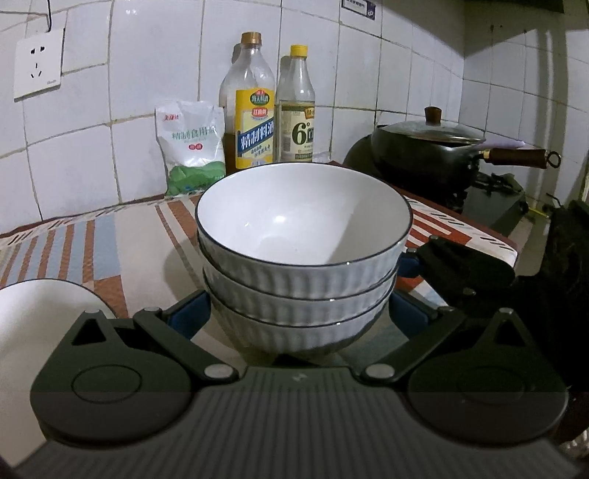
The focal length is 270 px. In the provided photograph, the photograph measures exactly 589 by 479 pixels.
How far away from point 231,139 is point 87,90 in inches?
10.19

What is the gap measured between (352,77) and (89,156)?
564 mm

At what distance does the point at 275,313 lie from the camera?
0.392 feet

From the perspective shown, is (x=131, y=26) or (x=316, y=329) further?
(x=131, y=26)

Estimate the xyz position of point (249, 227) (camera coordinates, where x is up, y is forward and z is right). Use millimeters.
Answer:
(-1, 193, -33)

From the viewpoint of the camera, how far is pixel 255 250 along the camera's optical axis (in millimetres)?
193

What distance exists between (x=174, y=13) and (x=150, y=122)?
0.187 meters

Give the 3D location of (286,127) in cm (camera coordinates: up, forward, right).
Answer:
(17.6, 46.5, -1.8)

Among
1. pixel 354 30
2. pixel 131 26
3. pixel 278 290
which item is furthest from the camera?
pixel 354 30

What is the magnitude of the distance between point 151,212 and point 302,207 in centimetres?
24.9

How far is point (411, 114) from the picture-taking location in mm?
752

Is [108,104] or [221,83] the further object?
[221,83]

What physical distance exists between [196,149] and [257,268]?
1.141 feet

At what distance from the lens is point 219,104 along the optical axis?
0.422 meters

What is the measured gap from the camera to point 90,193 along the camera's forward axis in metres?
0.347

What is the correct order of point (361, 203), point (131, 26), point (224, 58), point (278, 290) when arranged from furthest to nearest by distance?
point (224, 58) > point (131, 26) > point (361, 203) > point (278, 290)

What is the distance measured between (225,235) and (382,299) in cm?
10.3

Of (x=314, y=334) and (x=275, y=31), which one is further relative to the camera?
(x=275, y=31)

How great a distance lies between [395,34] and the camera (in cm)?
58.1

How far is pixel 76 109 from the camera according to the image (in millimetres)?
280

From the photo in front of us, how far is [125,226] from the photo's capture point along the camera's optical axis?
0.309m

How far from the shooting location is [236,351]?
169mm

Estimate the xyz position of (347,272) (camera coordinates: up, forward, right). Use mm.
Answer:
(-18, 107, 20)
